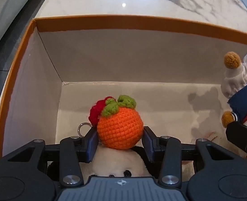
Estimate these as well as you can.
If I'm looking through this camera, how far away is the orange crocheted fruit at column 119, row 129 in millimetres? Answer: 119mm
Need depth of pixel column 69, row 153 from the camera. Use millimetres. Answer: 84mm
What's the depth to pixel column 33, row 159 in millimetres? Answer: 73mm
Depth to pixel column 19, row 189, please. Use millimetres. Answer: 49mm
